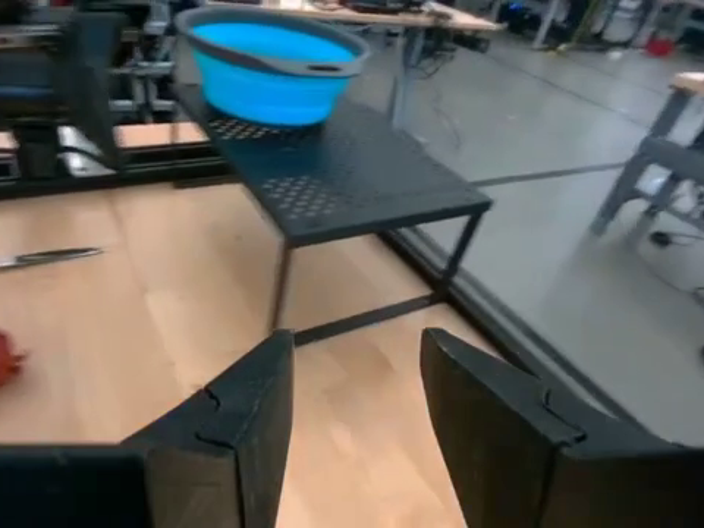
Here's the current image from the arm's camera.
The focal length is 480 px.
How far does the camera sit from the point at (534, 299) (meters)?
2.104 m

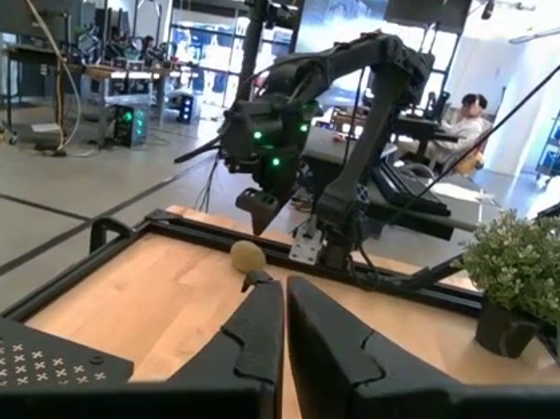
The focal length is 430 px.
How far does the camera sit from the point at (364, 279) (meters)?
0.797 m

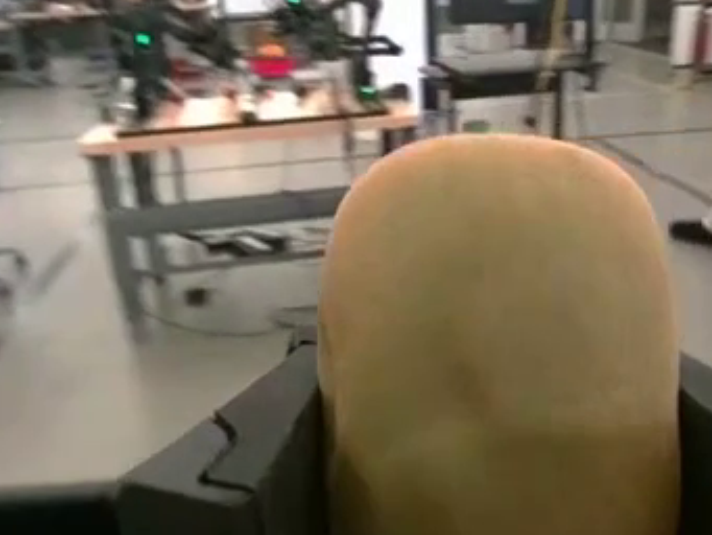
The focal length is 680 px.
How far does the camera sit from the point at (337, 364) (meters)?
0.082 m

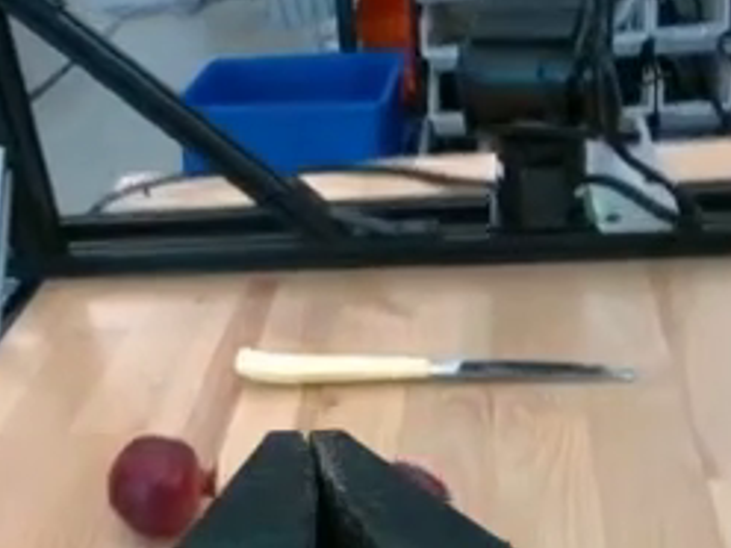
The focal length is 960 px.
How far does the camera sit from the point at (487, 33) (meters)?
0.601 m

